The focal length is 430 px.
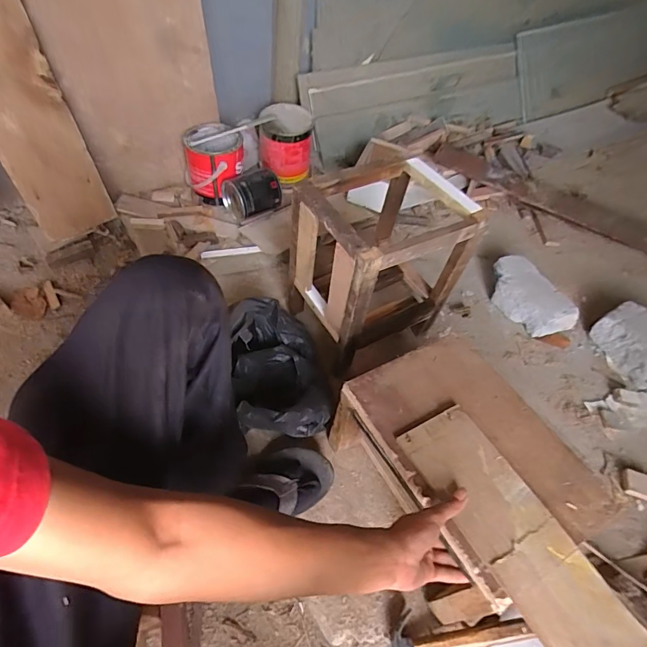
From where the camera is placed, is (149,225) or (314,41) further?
(314,41)

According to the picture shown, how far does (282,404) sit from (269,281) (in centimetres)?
39.4

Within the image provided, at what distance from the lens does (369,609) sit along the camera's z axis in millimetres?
636

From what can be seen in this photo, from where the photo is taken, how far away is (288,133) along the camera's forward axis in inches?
46.42

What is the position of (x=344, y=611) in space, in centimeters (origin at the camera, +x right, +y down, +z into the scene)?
(3.0, 43.8, 63.3)

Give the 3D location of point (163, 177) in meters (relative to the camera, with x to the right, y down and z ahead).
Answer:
(-0.458, -0.411, 1.198)

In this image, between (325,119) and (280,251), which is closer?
(280,251)

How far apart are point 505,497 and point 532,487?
53mm

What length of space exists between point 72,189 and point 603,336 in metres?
1.30

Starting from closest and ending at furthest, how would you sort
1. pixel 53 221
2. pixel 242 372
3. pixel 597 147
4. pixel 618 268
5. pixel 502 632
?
pixel 502 632
pixel 242 372
pixel 53 221
pixel 618 268
pixel 597 147

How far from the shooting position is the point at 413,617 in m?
0.63

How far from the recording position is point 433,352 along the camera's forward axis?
0.68m

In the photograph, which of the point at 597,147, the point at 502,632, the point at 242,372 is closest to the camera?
the point at 502,632

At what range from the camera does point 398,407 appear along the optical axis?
1.996ft

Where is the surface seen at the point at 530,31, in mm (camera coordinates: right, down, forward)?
(750, -1064, 1644)

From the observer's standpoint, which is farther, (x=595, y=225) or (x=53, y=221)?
(x=595, y=225)

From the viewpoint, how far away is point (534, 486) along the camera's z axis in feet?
1.85

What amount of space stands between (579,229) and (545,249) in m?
0.14

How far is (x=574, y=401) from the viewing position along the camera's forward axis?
2.985 ft

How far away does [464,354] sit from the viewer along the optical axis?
67.9cm

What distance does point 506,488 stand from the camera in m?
0.54

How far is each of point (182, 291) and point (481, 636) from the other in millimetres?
625

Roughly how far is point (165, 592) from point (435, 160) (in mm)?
1363
